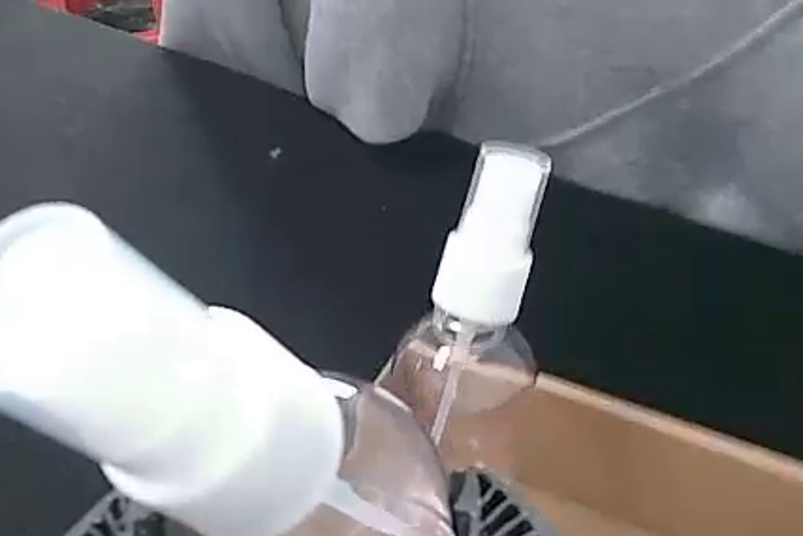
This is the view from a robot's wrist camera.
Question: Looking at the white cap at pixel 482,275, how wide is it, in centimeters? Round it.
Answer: 2 centimeters

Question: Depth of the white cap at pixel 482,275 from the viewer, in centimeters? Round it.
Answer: 21 centimeters

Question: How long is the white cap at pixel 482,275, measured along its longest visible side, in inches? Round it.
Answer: 2 inches

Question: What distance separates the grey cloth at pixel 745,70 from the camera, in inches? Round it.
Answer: 14 inches

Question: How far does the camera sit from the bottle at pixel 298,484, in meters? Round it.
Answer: 0.11 meters

